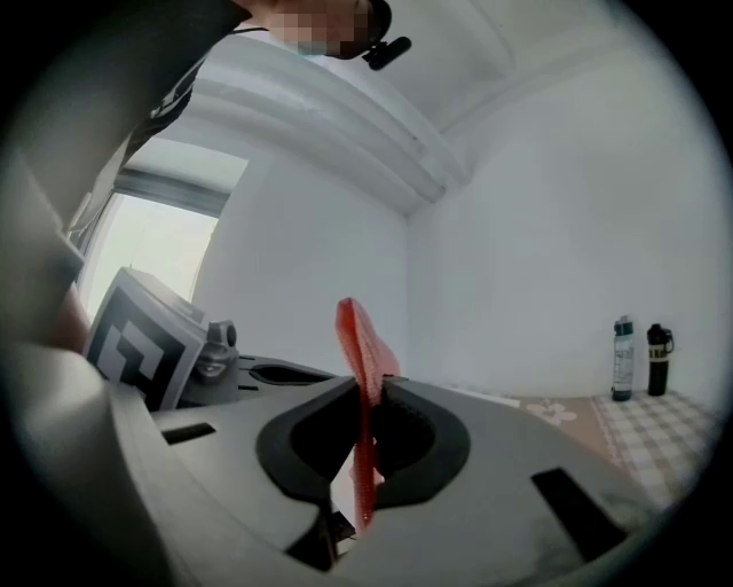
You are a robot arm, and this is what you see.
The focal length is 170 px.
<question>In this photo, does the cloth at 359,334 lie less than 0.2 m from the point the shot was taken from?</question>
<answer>Yes</answer>
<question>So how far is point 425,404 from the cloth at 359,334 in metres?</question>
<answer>0.054 m</answer>
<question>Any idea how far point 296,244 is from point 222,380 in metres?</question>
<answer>0.732 m</answer>
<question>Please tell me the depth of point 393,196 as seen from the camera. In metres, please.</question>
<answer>1.085 m</answer>
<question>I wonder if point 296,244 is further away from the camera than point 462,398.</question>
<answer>Yes</answer>
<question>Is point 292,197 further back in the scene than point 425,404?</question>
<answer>Yes</answer>
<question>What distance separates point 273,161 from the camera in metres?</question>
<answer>0.701 m</answer>
